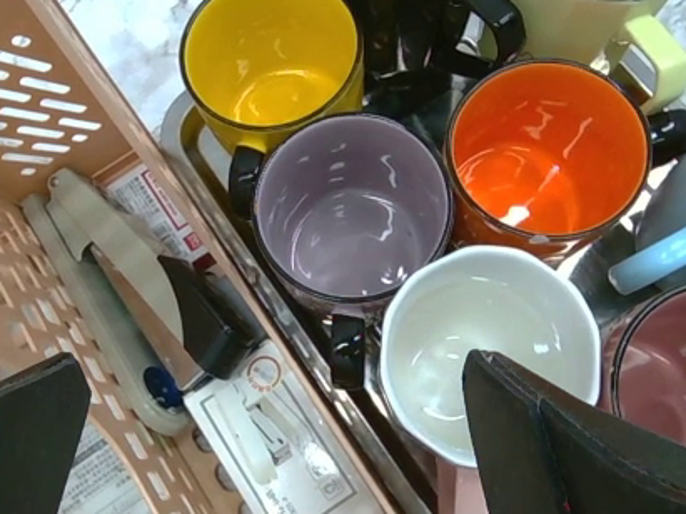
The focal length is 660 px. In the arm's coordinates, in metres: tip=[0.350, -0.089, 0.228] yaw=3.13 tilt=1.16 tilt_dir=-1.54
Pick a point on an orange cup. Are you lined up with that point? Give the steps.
Orange cup: at (553, 152)
Going straight down, the gripper lands at: (321, 425)
Error right in the picture ≈ 0.126 m
Error up in the picture ≈ 0.141 m
Picture right, in the arm's axes = (cos(yaw), sin(yaw)) = (cos(3.13), sin(3.13)) = (-1.000, 0.012)
Picture up, in the arm's axes = (-sin(yaw), cos(yaw)) = (-0.012, -1.000)
Move = error right × picture right + error up × picture up = 0.126 × (-1.000, 0.012) + 0.141 × (-0.012, -1.000) = (-0.128, -0.139) m
Target = tip + move = (0.350, -0.089) + (-0.128, -0.139) = (0.222, -0.228) m
Length of the move = √((-0.128)² + (-0.139)²) = 0.189 m
Lined up (within 0.02 m)? 0.189 ≥ 0.02, so no
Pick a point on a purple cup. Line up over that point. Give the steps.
Purple cup: at (353, 209)
Going straight down, the gripper lands at: (321, 425)
Error right in the picture ≈ 0.019 m
Error up in the picture ≈ 0.120 m
Picture right, in the arm's axes = (cos(yaw), sin(yaw)) = (cos(3.13), sin(3.13)) = (-1.000, 0.012)
Picture up, in the arm's axes = (-sin(yaw), cos(yaw)) = (-0.012, -1.000)
Move = error right × picture right + error up × picture up = 0.019 × (-1.000, 0.012) + 0.120 × (-0.012, -1.000) = (-0.020, -0.120) m
Target = tip + move = (0.350, -0.089) + (-0.020, -0.120) = (0.330, -0.209) m
Length of the move = √((-0.020)² + (-0.120)²) = 0.122 m
Lined up already (within 0.02 m)? 0.122 ≥ 0.02, so no
